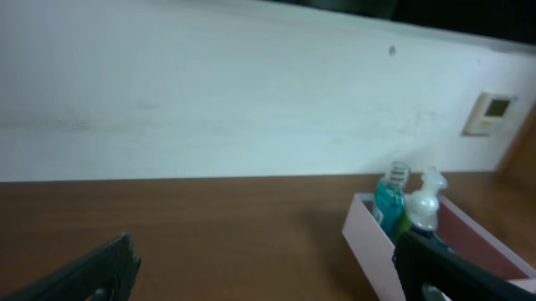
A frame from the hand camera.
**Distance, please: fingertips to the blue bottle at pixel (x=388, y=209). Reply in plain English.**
Straight-line range from the fingertips to the blue bottle at pixel (x=388, y=209): 15.7 inches.

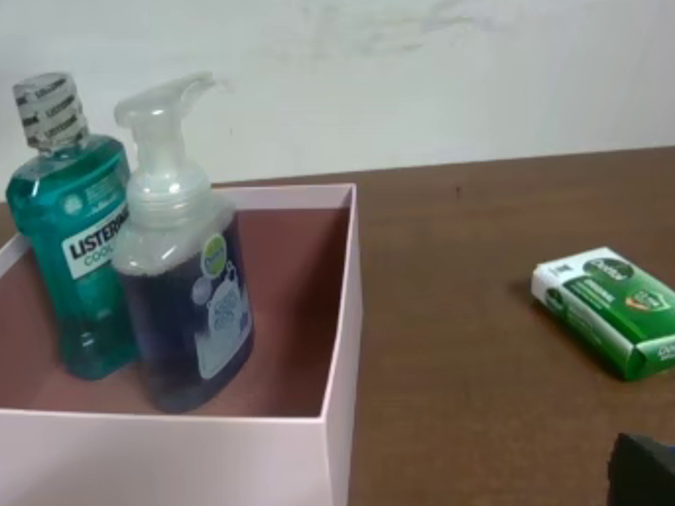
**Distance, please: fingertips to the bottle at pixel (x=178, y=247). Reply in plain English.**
Straight-line range from the fingertips to the bottle at pixel (x=178, y=247): 9.2 inches.

